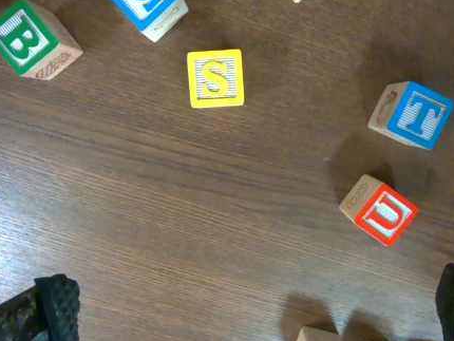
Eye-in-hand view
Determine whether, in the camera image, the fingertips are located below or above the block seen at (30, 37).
The fingertips appear below the block seen at (30, 37) in the camera image.

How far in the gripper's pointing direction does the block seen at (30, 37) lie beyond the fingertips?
Still 127 mm.

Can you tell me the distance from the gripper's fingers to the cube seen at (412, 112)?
I estimate 154 mm.

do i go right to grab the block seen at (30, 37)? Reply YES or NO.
NO

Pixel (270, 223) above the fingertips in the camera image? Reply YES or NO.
YES.

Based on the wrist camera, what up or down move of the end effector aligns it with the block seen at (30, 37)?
Nudge it 56 mm up.

